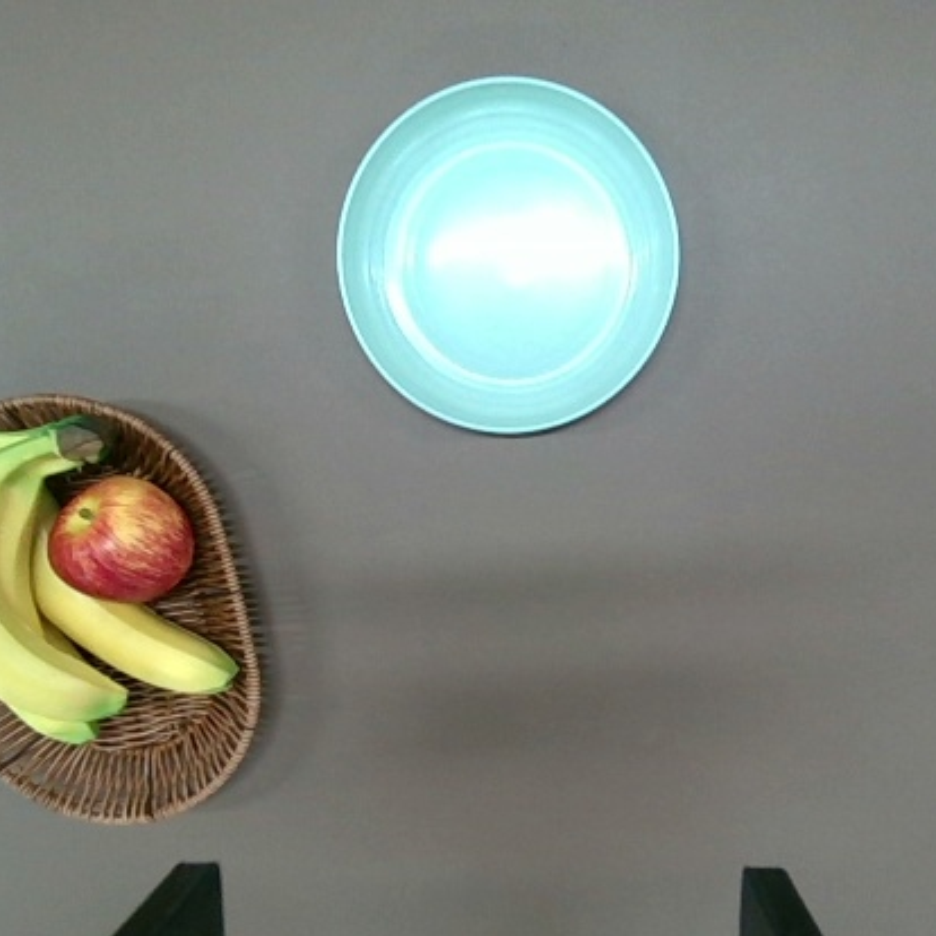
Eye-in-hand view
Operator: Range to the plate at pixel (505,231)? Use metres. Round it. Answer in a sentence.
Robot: The camera is 0.52 m from the plate at pixel (505,231).
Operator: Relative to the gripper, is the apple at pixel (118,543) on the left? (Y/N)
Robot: Y
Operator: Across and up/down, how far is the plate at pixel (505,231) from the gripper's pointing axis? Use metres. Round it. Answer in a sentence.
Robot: In the gripper frame, pointing the fingers straight at the plate at pixel (505,231) calls for a shift of 0.01 m left and 0.22 m up.
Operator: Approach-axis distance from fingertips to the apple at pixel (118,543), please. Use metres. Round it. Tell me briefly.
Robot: Around 0.34 m to go.
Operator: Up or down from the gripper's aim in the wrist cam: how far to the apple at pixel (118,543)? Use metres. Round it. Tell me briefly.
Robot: Roughly 0.04 m up.
